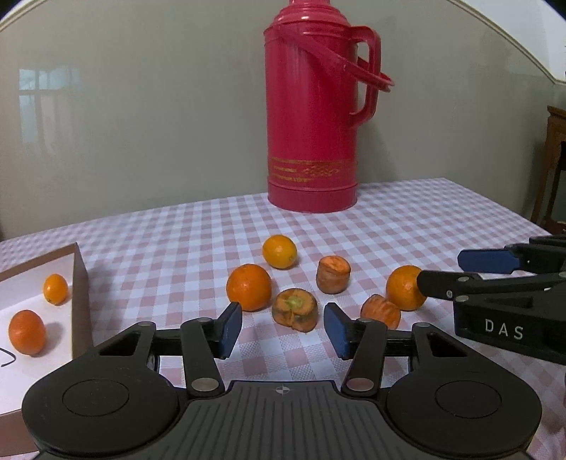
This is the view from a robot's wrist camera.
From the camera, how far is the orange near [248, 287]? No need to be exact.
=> It's roughly 20 cm from the lens.
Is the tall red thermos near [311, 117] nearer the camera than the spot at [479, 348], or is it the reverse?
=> The spot at [479, 348].
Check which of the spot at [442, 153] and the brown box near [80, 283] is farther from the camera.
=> That's the spot at [442, 153].
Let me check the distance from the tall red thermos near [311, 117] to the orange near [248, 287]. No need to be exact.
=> Somewhere around 26 cm.
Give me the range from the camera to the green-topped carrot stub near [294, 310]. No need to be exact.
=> Roughly 19 cm.
